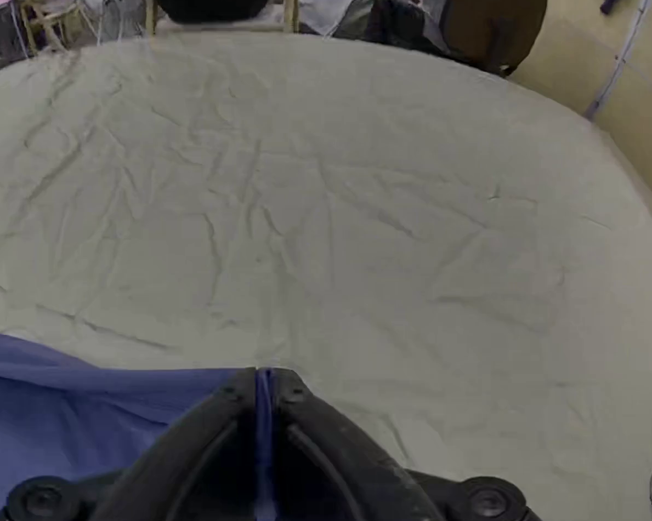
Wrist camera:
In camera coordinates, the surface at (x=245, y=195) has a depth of 29.1 centimeters.
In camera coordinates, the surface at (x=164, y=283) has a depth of 22.8 centimeters.
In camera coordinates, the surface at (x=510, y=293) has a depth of 27.1 centimeters.
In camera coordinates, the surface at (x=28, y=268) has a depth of 20.5 centimeters.
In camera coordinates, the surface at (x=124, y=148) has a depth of 31.0 centimeters.
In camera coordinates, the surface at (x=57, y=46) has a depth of 154.9 centimeters.
